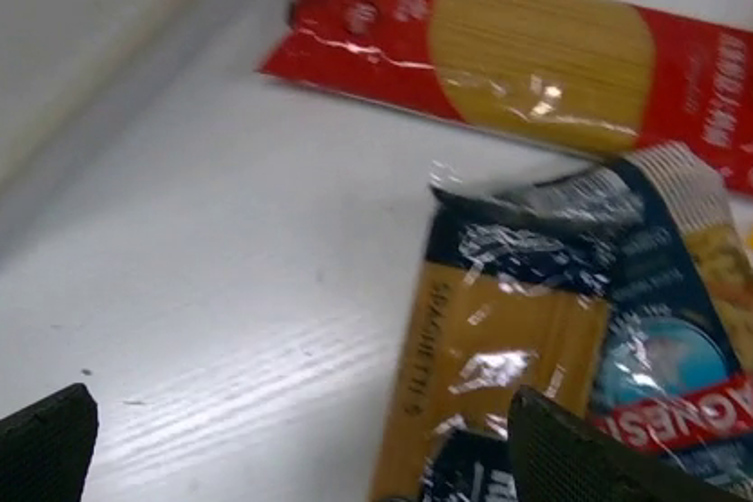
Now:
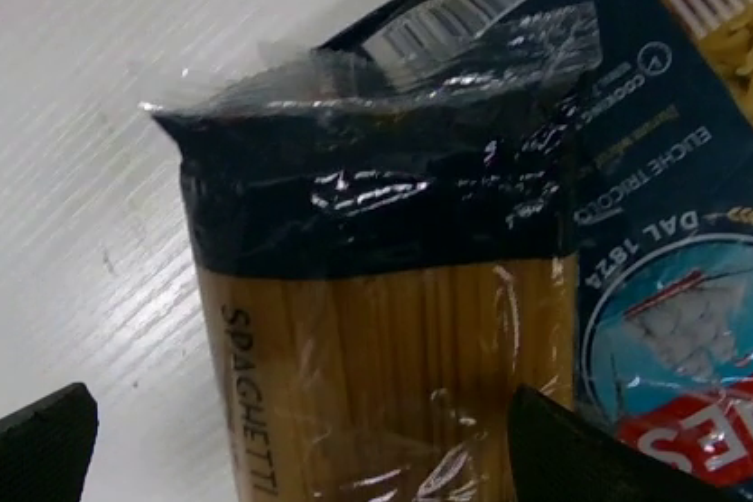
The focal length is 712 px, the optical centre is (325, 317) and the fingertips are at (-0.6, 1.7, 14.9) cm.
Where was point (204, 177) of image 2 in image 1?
[447, 217]
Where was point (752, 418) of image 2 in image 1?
[680, 417]
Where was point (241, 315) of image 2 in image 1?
[445, 287]
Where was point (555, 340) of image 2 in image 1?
[595, 343]
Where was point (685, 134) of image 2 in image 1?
[668, 271]
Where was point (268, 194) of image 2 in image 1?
[478, 231]
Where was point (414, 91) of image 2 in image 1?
[553, 212]
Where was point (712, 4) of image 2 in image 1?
[691, 222]
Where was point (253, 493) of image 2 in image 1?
[405, 394]
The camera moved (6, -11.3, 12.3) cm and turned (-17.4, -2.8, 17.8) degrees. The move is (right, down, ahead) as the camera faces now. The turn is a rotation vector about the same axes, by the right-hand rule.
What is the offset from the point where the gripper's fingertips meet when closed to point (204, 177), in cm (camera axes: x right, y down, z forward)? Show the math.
Same point in image 1: (447, 217)
Lens distortion: small
With the camera's turn undone = (447, 217) rotated by (17.4, 2.8, -17.8) degrees = (421, -63)
Shift in y = -63 - 177 = -240 px
Pixels from centre = -63 - 317 = -380 px
Depth = (focal length * move down - pixels from centre * move ahead) / shift = (712 * (-11.3) - (-380) * 12.3) / (-240) = (-8045.6 - (-4674)) / (-240) = -3371.6 / (-240) = 14.0 cm
Right of the camera = (x - centre x) * depth / focal length = (204 - 325) * 14.0 / 712 = -2.4 cm
Down from the camera = (y - centre y) * depth / focal length = (177 - 317) * 14.0 / 712 = -2.8 cm
From the fingertips = (right, down, depth) - fingertips = (-2.4, -2.8, 14.0) - (-0.6, 1.7, 14.9) = (-1.8, -4.5, -0.9) cm
Would the fingertips close on that exact spot? no
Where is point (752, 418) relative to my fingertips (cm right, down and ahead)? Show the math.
Same point in image 1: (680, 417)
Lens distortion: small
With the camera's turn undone = (680, 417) rotated by (17.4, 2.8, -17.8) degrees = (715, 76)
Shift in y = 76 - 418 = -342 px
Pixels from centre = 76 - 317 = -241 px
Depth = (focal length * move down - pixels from centre * move ahead) / shift = (712 * (-11.3) - (-241) * 12.3) / (-342) = (-8045.6 - (-2964.3)) / (-342) = -5081.3 / (-342) = 14.9 cm
Right of the camera = (x - centre x) * depth / focal length = (752 - 325) * 14.9 / 712 = 8.9 cm
Down from the camera = (y - centre y) * depth / focal length = (418 - 317) * 14.9 / 712 = 2.1 cm
From the fingertips = (right, down, depth) - fingertips = (8.9, 2.1, 14.9) - (-0.6, 1.7, 14.9) = (9.5, 0.4, 0.0) cm
Would the fingertips close on that exact spot? no
